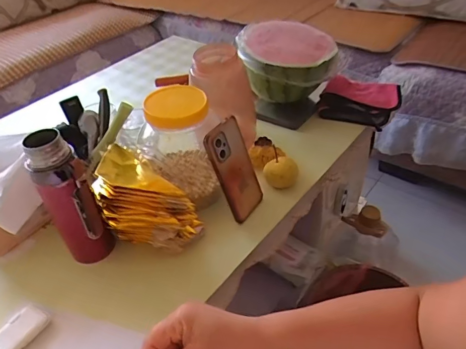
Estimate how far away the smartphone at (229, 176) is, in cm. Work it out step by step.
Edges: (216, 125), (250, 214)
Actual size across the line of sight ≈ 15.2 cm
Size in the image = √((250 - 216)² + (214 - 125)²) = 95 px
Focal length ≈ 390 px
Depth = focal length × actual size / size in the image = 390 × 15.2 / 95 = 62.4 cm
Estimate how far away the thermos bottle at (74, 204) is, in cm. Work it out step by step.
Edges: (38, 130), (102, 259)
Actual size across the line of sight ≈ 20.5 cm
Size in the image = √((102 - 38)² + (259 - 130)²) = 144 px
Depth = focal length × actual size / size in the image = 390 × 20.5 / 144 = 55.5 cm
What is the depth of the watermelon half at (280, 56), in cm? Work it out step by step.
Edges: (237, 52), (338, 52)
Actual size across the line of sight ≈ 21.8 cm
Size in the image = 338 - 237 = 101 px
Depth = focal length × actual size / size in the image = 390 × 21.8 / 101 = 84.2 cm
